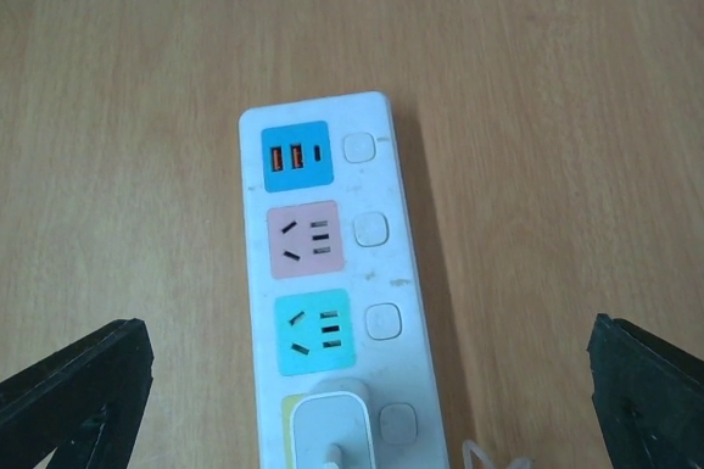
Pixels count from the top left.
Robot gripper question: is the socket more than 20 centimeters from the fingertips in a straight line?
no
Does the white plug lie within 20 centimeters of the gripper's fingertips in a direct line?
yes
